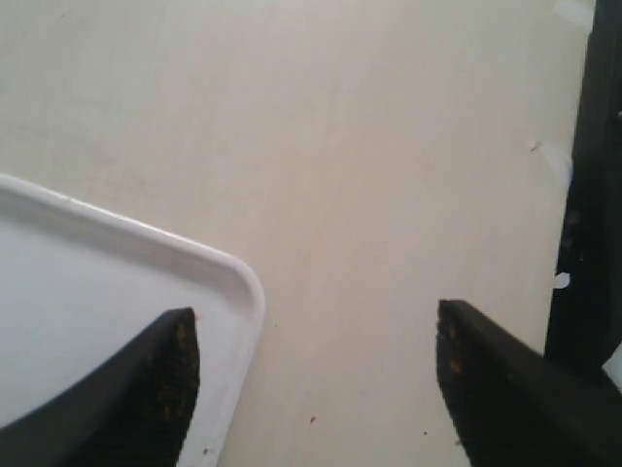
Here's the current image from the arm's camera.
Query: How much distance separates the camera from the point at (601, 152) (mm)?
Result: ~356 mm
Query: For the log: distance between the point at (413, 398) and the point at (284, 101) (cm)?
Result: ~20.0 cm
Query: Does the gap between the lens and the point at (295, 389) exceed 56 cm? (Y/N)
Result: N
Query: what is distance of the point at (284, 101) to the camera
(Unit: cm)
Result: ~29.2 cm
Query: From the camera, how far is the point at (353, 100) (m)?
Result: ~0.309 m
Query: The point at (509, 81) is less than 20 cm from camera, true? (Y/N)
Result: N
